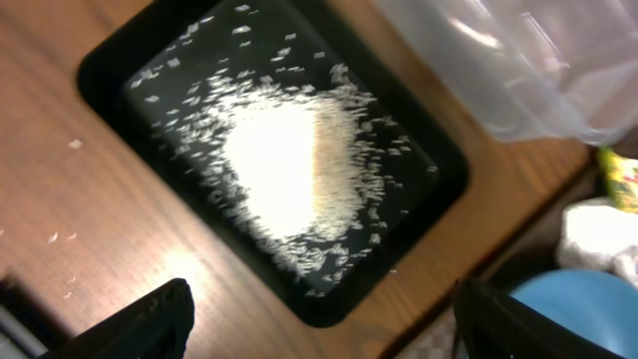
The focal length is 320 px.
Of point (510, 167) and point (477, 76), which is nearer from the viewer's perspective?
point (477, 76)

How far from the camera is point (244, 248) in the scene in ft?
0.91

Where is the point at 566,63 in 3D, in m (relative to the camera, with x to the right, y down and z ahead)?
(0.243, -0.116, 0.317)

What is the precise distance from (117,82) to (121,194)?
3.62 inches

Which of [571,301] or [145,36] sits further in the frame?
[571,301]

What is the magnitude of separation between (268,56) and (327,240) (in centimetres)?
17.0

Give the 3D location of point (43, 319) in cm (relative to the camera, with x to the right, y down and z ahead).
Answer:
(-22.3, 11.2, 25.7)

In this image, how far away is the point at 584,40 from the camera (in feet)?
0.96

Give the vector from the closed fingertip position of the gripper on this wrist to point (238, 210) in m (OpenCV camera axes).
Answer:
(-0.070, -0.007, 0.182)

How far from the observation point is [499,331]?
0.214ft

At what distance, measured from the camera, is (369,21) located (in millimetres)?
298

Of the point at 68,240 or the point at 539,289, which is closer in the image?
the point at 68,240

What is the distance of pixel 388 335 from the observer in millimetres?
296

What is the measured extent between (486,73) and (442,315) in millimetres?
217

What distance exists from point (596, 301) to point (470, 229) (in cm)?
14.0

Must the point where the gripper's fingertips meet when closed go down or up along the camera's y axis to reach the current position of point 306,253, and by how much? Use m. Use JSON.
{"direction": "down", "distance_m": 0.031}

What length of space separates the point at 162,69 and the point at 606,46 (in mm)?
384

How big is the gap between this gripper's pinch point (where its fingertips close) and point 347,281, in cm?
20.6

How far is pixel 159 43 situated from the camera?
266 millimetres

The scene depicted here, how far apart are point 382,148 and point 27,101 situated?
0.30 metres

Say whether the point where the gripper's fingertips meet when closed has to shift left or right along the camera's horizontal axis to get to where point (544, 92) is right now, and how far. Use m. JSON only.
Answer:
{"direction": "right", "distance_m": 0.151}

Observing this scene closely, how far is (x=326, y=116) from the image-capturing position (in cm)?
28.9

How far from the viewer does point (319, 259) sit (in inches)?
11.30

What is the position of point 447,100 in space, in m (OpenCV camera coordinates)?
(0.120, -0.076, 0.307)

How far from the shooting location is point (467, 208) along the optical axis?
1.012ft
